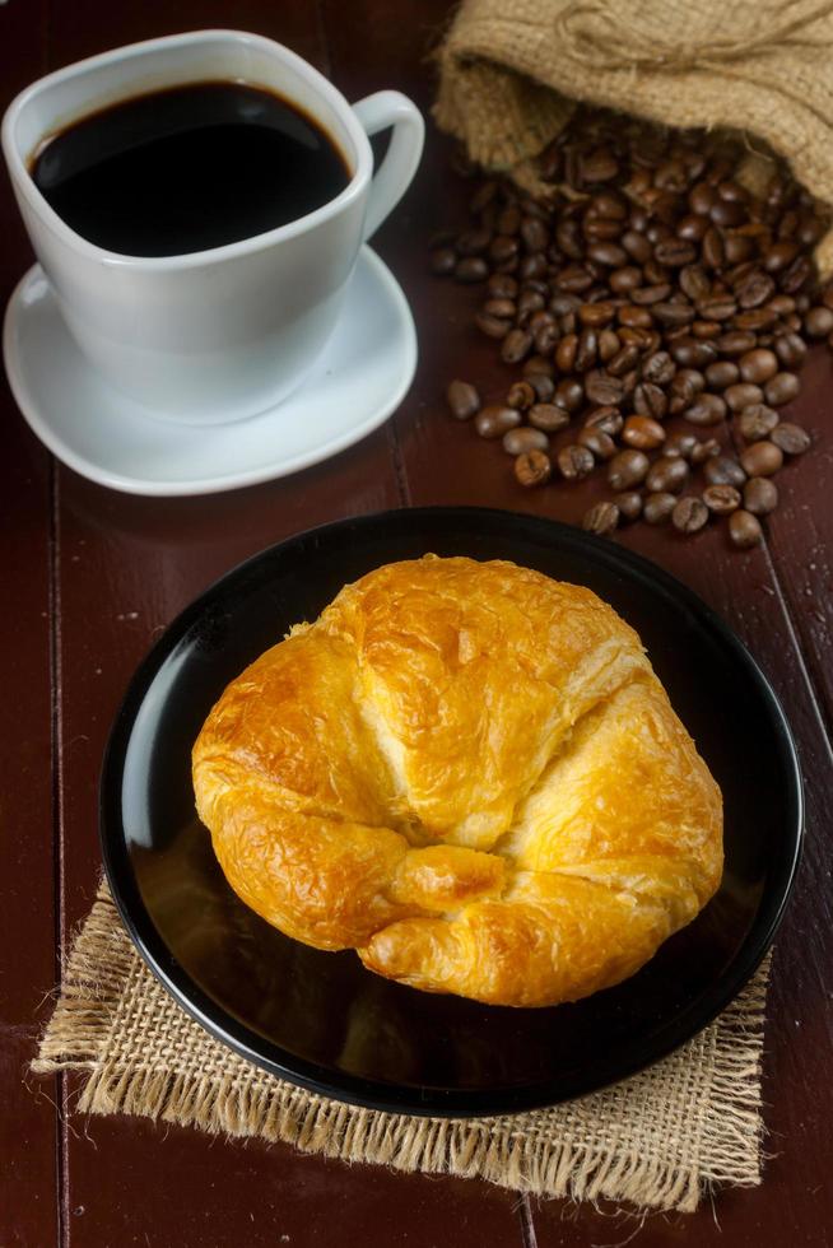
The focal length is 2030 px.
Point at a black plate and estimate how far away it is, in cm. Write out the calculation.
Location: (367, 1007)
Edges: (107, 844), (800, 839)
Span in the image = √((800 − 107)² + (844 − 839)²) = 693 px
Actual span ≈ 16.8 cm
Distance from the camera = focal length × actual span ÷ span in the image = 2030 × 16.8 ÷ 693 = 49.2 cm
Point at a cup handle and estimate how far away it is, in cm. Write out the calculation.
Location: (395, 154)
Edges: (373, 233), (396, 91)
Span in the image = √((396 − 373)² + (233 − 91)²) = 144 px
Actual span ≈ 4.1 cm
Distance from the camera = focal length × actual span ÷ span in the image = 2030 × 4.1 ÷ 144 = 57.8 cm
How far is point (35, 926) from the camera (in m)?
0.52
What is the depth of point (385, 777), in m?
0.48
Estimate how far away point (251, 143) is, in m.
0.57
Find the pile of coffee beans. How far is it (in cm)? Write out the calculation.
Location: (645, 324)
Edges: (580, 110), (736, 545)
Span in the image = √((736 − 580)² + (545 − 110)²) = 462 px
Actual span ≈ 14.3 cm
Distance from the camera = focal length × actual span ÷ span in the image = 2030 × 14.3 ÷ 462 = 62.8 cm
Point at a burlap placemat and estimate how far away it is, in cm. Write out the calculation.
Location: (506, 1150)
Edges: (42, 1043), (755, 1145)
Span in the image = √((755 − 42)² + (1145 − 1043)²) = 720 px
Actual span ≈ 17.6 cm
Distance from the camera = focal length × actual span ÷ span in the image = 2030 × 17.6 ÷ 720 = 49.6 cm
